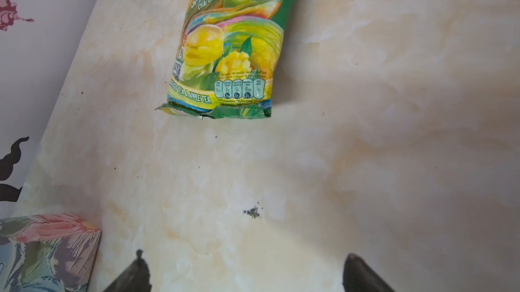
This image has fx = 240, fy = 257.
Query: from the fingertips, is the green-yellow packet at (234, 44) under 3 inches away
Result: No
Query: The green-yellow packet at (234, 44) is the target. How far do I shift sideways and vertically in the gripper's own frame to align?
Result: Left: 0.2 inches, up: 2.6 inches
